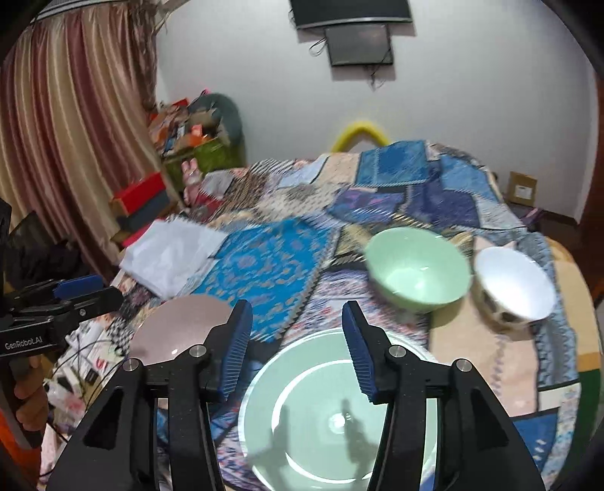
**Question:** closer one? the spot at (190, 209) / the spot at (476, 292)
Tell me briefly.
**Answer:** The spot at (476, 292) is closer.

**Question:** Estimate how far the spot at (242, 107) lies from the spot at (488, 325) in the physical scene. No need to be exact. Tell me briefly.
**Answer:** It's about 189 cm.

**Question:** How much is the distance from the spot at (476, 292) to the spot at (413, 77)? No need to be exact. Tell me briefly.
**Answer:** ~144 cm

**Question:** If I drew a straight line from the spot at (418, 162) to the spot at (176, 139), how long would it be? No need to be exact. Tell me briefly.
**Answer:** About 155 cm apart.

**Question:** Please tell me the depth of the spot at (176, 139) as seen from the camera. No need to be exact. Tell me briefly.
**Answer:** Roughly 139 cm from the viewpoint.

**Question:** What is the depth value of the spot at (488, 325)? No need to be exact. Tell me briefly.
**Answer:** The spot at (488, 325) sits about 21 cm away.

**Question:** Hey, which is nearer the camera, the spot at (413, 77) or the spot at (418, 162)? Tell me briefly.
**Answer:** Looks like the spot at (418, 162).

